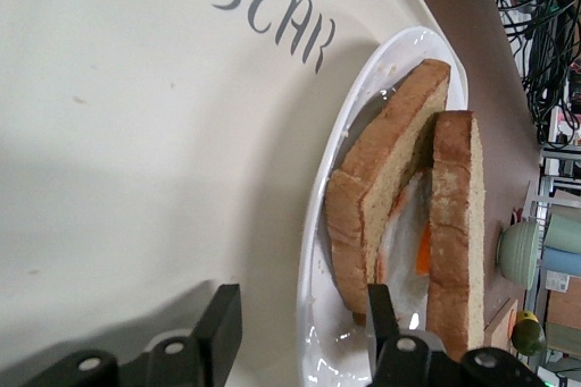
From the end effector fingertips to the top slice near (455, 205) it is 8.6cm.
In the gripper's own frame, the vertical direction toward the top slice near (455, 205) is up.
